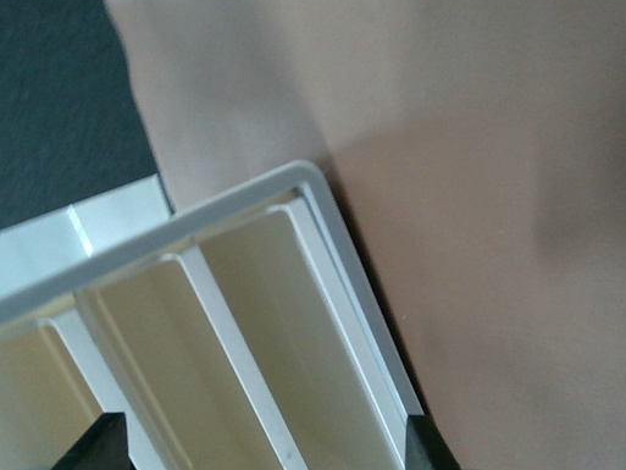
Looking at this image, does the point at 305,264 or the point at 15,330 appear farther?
the point at 305,264

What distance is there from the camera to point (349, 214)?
281 mm

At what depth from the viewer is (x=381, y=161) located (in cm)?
23.6

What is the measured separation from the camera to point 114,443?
0.134 metres

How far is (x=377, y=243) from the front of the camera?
0.269 metres

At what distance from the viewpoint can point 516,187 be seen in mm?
174

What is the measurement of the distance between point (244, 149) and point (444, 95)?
0.220m

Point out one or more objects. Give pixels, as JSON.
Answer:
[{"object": "drawer fronts", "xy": [269, 366]}]

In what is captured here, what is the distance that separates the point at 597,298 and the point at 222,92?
0.979 feet

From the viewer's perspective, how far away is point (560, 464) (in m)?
0.211

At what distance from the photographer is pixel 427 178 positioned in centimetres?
21.2

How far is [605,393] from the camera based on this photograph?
0.175m

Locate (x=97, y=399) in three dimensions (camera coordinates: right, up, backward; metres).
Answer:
(-0.106, -0.081, -0.223)

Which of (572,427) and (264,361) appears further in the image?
(264,361)

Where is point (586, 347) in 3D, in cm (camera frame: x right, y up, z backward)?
(10.1, -4.2, -17.5)

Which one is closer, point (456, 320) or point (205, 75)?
point (456, 320)

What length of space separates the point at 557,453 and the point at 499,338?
58 mm

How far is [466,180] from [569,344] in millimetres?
75
